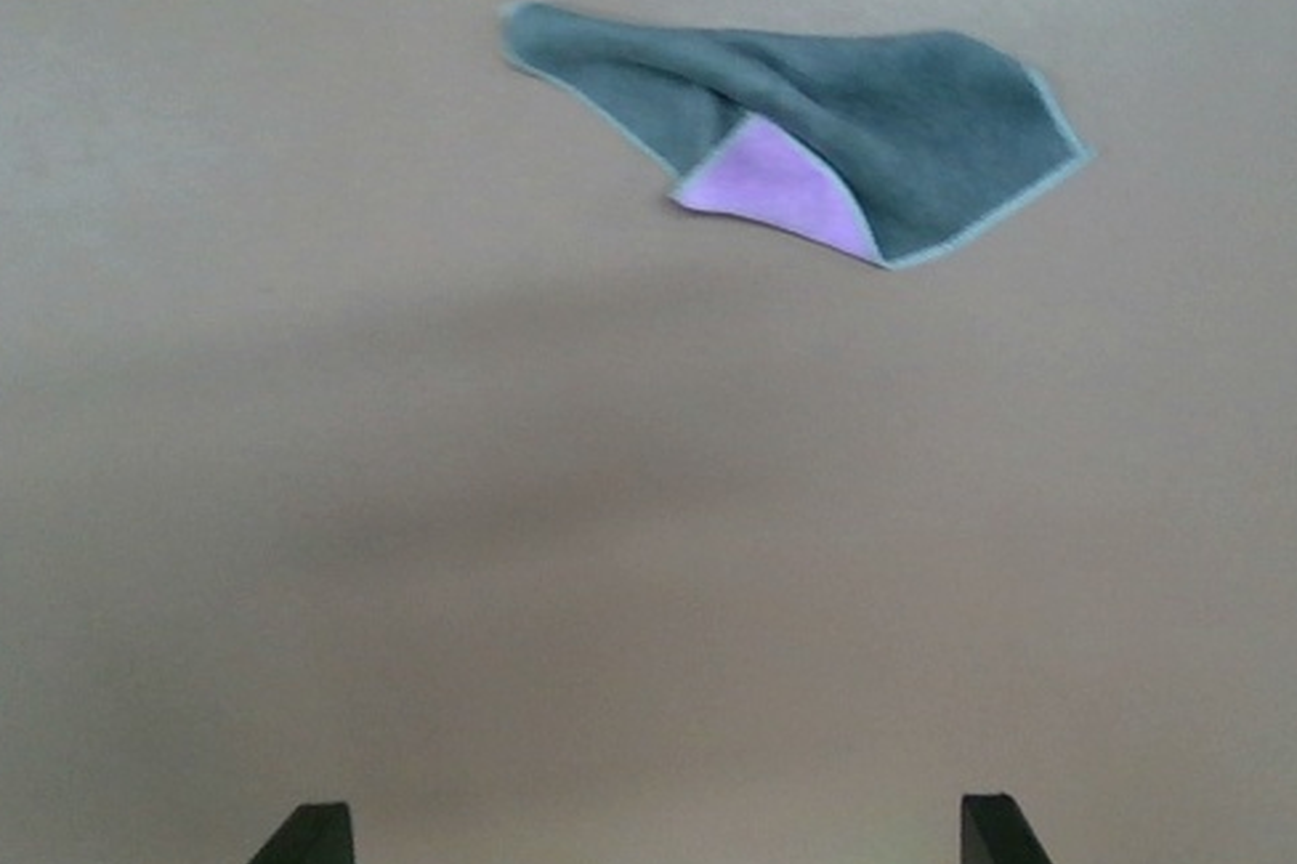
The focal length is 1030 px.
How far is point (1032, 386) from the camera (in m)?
0.590
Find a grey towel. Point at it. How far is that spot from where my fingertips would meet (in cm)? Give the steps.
Where the fingertips would meet: pixel (664, 812), depth ≈ 16.4 cm
Grey towel: pixel (881, 147), depth ≈ 54.7 cm
Forward = object depth - fingertip depth = 54.7 - 16.4 = 38.3 cm
Right of the fingertips ≈ 9.0 cm
Down from the fingertips ≈ -21.4 cm
Straight-line distance = √(forward² + right² + down²) = √(38.3² + 9.0² + (-21.4)²) = 44.8 cm
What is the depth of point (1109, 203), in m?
0.559
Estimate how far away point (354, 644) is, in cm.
64.5
